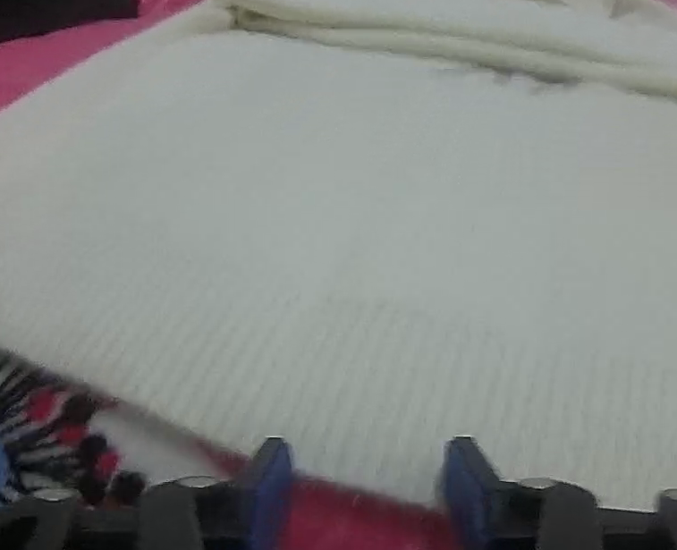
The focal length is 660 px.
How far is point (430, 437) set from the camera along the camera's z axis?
175 mm

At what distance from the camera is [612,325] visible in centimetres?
20.6

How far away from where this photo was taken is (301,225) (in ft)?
0.826

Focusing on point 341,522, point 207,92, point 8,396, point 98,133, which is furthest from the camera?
point 207,92

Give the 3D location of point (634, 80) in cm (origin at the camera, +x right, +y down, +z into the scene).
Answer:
(19.5, -13.0, 40.2)

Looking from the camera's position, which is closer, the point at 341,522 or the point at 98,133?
the point at 341,522

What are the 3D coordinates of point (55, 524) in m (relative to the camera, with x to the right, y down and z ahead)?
(-0.038, 0.033, 0.079)

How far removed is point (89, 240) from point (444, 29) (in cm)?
31.1

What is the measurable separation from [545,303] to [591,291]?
2.0 centimetres

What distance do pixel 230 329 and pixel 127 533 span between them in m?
0.125

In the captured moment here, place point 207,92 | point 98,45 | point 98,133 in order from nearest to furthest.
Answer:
point 98,133
point 207,92
point 98,45

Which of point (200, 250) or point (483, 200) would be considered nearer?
point (200, 250)

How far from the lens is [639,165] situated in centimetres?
30.5

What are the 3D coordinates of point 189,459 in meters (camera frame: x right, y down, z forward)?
(-0.042, 0.052, 0.181)

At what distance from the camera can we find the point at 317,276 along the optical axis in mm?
227

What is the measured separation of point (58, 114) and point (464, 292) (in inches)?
9.58

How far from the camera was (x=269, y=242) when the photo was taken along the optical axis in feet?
0.795

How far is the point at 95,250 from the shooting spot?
237 millimetres

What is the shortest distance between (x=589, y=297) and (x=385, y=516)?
106 millimetres

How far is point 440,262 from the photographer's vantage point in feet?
0.767

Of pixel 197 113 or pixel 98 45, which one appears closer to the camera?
pixel 197 113

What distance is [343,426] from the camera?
0.180 meters

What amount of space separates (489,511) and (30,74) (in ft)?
1.422
